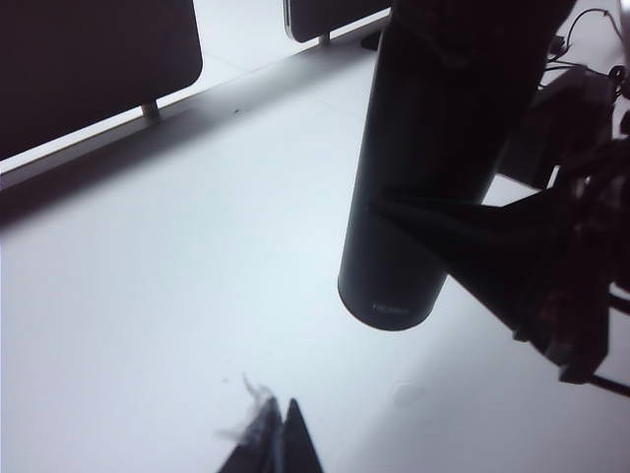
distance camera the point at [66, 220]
50cm

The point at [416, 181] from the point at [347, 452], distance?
21cm

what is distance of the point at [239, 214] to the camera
51cm

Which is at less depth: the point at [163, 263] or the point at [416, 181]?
the point at [416, 181]

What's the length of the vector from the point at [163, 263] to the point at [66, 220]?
14cm

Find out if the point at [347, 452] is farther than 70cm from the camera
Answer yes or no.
no

